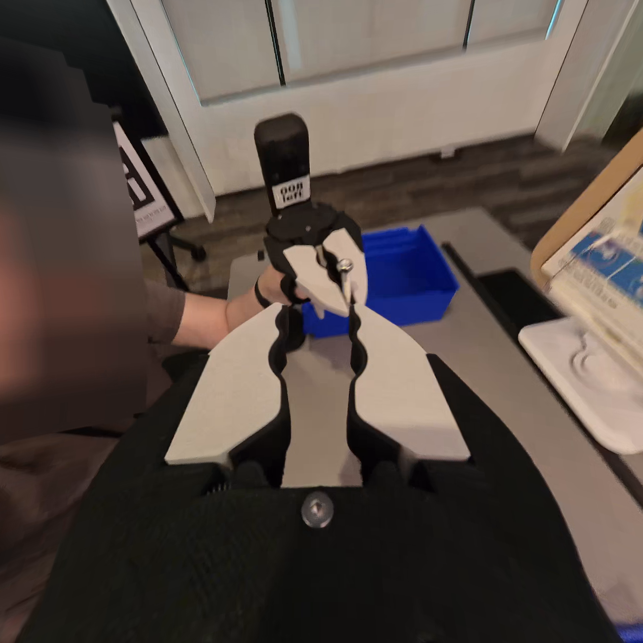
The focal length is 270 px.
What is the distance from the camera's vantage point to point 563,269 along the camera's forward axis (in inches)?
15.53

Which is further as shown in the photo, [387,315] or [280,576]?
[387,315]

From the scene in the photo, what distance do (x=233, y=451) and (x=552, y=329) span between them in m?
0.637

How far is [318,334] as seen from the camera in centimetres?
55.8

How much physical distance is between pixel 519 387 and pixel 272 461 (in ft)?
1.699

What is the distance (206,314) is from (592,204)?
2.033 feet

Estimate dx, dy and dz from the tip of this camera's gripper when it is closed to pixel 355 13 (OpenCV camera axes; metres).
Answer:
(0.258, -2.319, 1.890)

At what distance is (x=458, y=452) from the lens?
0.064 meters

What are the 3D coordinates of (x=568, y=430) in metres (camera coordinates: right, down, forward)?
(0.369, 0.163, 0.403)

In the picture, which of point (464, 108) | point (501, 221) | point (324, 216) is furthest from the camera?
point (464, 108)

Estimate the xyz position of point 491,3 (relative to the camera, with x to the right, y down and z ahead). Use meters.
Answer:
(1.317, -2.471, 2.094)

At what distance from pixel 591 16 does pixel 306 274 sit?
3689 millimetres

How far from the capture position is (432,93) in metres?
2.410

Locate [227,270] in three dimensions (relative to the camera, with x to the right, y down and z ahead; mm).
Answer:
(-691, -376, 1985)

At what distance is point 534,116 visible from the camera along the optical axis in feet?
8.766

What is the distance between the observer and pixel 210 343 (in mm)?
527

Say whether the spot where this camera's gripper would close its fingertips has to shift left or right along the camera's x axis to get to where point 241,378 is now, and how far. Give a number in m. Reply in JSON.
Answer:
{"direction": "left", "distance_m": 0.024}

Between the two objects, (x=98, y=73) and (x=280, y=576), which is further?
(x=98, y=73)

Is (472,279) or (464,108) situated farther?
(464,108)

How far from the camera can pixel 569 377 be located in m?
0.449

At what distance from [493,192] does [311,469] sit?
8.629 feet

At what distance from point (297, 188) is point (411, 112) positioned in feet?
9.779

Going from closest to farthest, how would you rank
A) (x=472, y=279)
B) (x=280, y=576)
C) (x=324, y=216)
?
(x=280, y=576)
(x=324, y=216)
(x=472, y=279)

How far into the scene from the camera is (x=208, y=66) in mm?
2121

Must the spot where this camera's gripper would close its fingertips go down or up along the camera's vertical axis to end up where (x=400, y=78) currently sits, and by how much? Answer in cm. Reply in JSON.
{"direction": "up", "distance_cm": 206.2}

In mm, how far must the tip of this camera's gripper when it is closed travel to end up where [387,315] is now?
399

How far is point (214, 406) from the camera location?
0.075 metres
